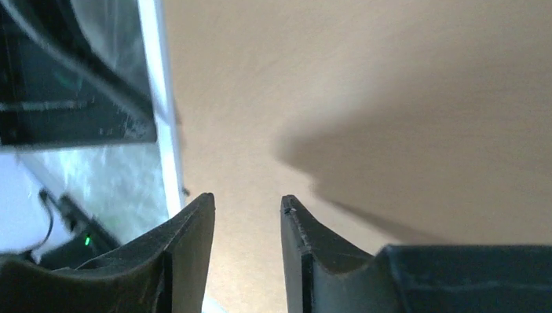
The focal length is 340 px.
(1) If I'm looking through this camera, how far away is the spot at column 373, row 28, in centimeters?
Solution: 12.4 centimeters
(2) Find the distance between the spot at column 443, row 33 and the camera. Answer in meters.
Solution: 0.111 meters
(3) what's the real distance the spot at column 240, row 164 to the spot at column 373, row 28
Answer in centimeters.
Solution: 10.7 centimeters
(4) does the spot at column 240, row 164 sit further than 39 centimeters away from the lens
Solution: no
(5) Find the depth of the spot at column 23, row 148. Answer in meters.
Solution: 0.181 meters
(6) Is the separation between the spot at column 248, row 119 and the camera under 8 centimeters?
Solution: no
